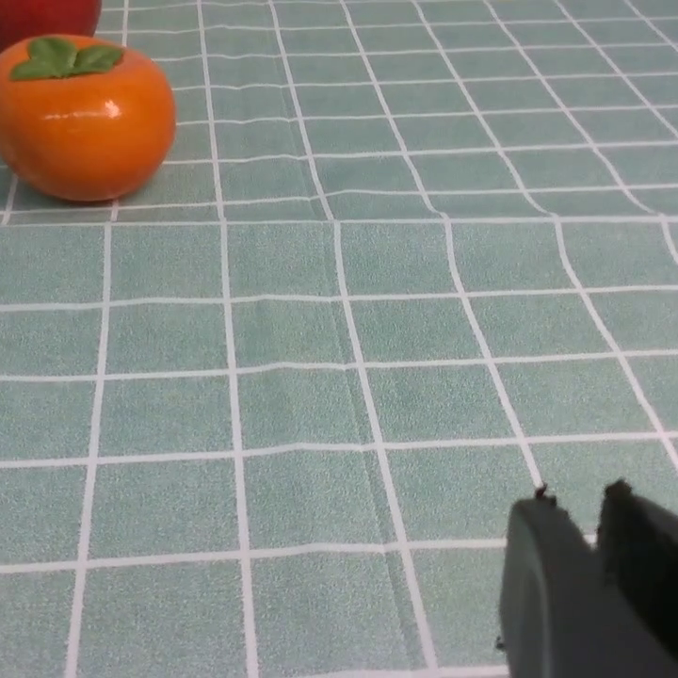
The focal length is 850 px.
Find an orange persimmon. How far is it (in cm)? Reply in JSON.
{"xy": [77, 117], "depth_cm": 35.0}
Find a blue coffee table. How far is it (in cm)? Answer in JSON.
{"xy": [282, 378], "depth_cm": 30.7}
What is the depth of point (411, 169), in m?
0.41
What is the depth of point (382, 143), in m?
0.43
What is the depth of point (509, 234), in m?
0.37
